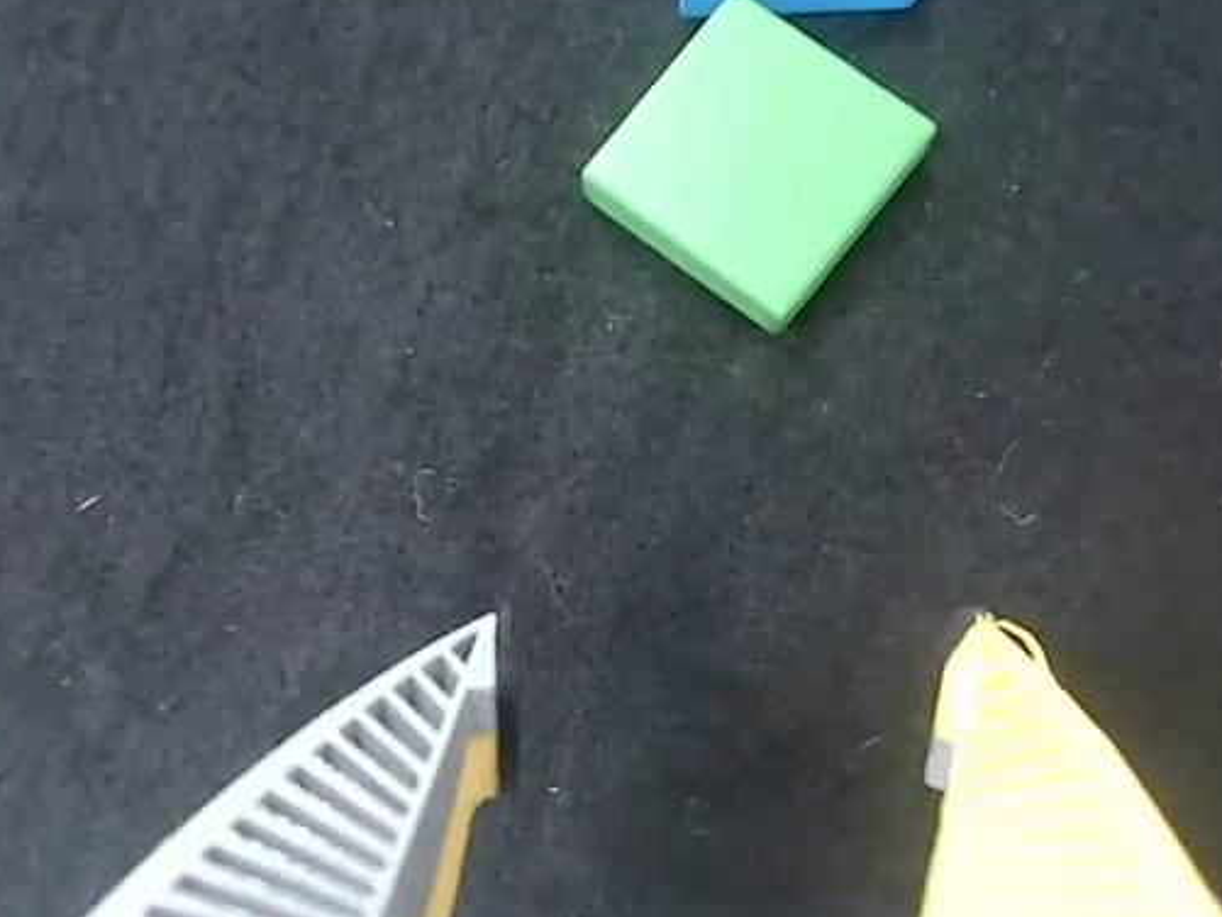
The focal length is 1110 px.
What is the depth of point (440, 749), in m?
0.11
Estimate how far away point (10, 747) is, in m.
0.16
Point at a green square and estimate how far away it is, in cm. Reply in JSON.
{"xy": [764, 152], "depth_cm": 15.4}
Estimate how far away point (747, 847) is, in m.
0.15
